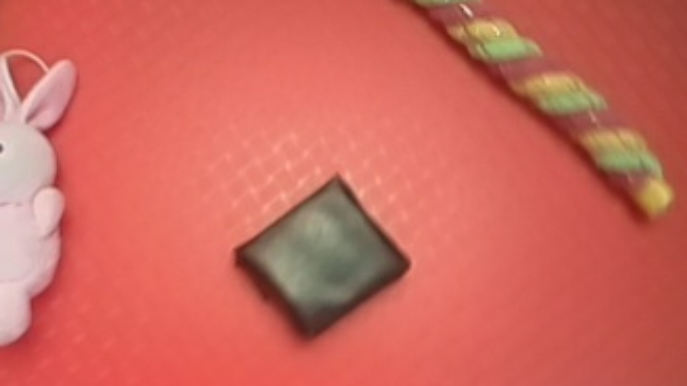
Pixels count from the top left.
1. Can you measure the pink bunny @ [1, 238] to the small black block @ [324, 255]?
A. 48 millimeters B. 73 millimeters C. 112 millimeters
C.
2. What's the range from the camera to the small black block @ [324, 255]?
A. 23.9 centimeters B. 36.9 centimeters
A.
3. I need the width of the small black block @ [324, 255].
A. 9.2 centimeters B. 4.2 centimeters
B.
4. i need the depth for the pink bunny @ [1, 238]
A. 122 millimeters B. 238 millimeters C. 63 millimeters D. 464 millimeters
B.
